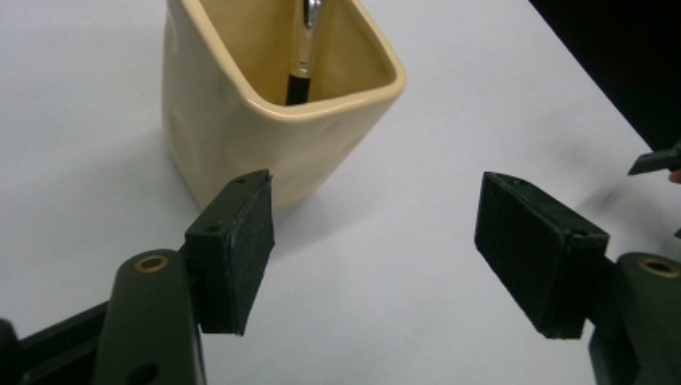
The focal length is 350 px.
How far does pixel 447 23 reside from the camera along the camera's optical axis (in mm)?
433

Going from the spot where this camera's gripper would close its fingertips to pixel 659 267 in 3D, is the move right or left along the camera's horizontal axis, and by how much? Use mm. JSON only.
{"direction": "right", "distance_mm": 52}

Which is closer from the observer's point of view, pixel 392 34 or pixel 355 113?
pixel 355 113

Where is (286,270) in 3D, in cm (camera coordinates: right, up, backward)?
(-3.2, -4.8, -21.2)

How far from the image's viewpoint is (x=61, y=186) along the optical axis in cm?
18.1

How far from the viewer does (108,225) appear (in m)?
0.18

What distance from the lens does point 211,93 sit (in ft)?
0.43

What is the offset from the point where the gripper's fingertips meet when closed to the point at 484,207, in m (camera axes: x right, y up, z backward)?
(0.034, 0.002, 0.007)

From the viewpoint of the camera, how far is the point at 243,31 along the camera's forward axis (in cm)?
18.1

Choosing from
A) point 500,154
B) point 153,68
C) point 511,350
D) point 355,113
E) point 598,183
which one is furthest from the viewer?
point 598,183

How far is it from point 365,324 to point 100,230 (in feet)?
0.52

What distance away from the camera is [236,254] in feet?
0.25

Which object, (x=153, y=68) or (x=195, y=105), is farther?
(x=153, y=68)

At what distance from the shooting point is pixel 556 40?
1.830 feet

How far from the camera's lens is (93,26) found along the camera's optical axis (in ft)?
0.75

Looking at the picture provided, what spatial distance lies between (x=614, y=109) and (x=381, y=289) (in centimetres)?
53.3

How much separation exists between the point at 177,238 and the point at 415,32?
338mm

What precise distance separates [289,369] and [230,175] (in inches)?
4.41

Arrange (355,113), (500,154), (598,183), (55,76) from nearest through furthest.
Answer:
(355,113) < (55,76) < (500,154) < (598,183)

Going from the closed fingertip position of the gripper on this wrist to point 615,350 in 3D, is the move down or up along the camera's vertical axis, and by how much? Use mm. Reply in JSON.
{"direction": "down", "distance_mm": 23}

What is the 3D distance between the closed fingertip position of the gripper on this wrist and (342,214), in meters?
0.14

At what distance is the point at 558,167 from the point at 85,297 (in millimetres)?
445

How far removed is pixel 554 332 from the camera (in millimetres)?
77

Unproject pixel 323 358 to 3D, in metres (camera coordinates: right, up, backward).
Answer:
(-0.009, -0.096, -0.200)

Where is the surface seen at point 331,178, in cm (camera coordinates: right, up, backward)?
(-0.5, 0.9, -25.5)

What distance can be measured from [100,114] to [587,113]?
57.3 cm
